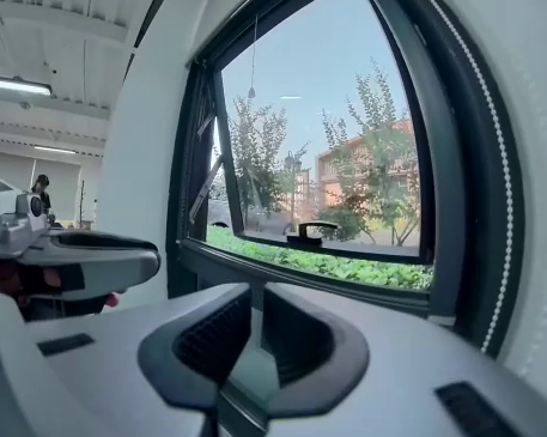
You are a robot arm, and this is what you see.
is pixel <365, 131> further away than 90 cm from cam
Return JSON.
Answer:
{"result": false}
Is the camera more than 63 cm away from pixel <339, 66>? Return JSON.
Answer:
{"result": false}
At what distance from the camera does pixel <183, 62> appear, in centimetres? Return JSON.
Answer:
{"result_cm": 53.2}
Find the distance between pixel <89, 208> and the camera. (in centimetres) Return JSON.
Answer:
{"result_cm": 291.8}
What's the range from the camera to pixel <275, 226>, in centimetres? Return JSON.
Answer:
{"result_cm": 63.3}
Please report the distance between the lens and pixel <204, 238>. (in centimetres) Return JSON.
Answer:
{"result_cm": 68.1}
